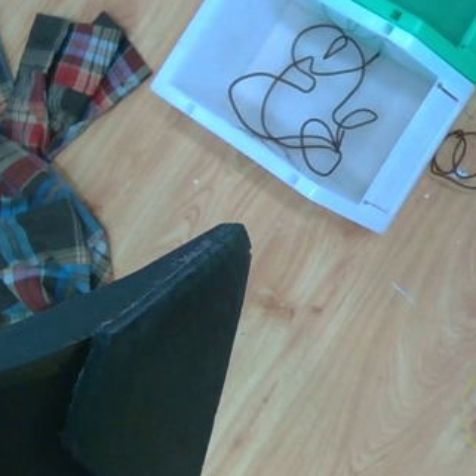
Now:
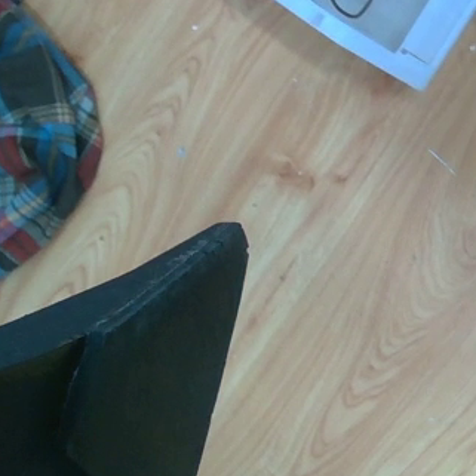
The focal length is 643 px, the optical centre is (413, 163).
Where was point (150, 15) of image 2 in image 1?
[159, 171]
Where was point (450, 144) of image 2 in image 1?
[409, 278]
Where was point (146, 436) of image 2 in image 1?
on the gripper
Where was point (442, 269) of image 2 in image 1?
[405, 389]
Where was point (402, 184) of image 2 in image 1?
[369, 313]
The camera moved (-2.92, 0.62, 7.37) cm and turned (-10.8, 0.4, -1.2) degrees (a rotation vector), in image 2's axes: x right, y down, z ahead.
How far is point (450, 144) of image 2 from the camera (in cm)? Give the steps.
In image 1: (409, 278)
Lens distortion: small
Corrected for the turn = (409, 278) rotated by (10.8, -0.4, 1.2) degrees = (403, 155)
Shift in x = 403 − 450 = -47 px
Pixels from centre = 403 − 413 = -10 px
Depth = (focal length × move right − pixels from centre × move ahead) ÷ shift = (643 × (-2.92) − (-10) × 7.37) ÷ (-47) = (-1877.56 − (-73.7)) ÷ (-47) = -1803.86 ÷ (-47) = 38.4 cm
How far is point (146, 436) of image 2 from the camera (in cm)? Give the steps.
In image 1: it moves with the camera, so can't triangulate
Depth ≈ 9.7 cm
